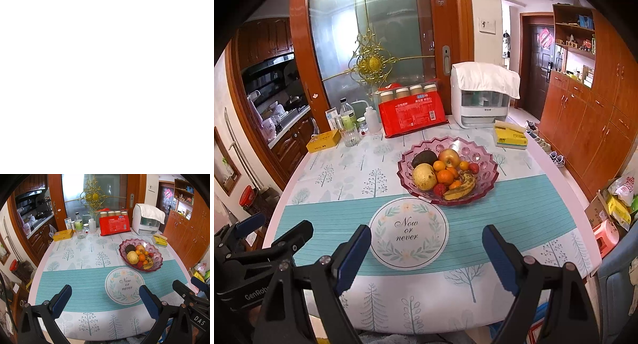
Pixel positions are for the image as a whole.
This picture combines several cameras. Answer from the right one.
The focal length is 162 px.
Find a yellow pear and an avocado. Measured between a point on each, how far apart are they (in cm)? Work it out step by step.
Yellow pear: at (424, 176), depth ≈ 39.6 cm
Avocado: at (424, 158), depth ≈ 45.4 cm
Difference in the image plane ≈ 5.4 cm
Depth difference = 45.4 - 39.6 = 5.8 cm
Distance = sqrt(difference in the image plane^2 + depth difference^2) = sqrt(5.4^2 + 5.8^2) = 7.9 cm
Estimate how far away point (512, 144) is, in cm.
56.3
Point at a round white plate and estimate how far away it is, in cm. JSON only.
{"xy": [409, 233], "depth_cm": 37.8}
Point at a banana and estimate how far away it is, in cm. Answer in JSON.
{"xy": [465, 189], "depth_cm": 38.8}
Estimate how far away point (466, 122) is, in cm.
67.0
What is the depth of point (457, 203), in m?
0.347
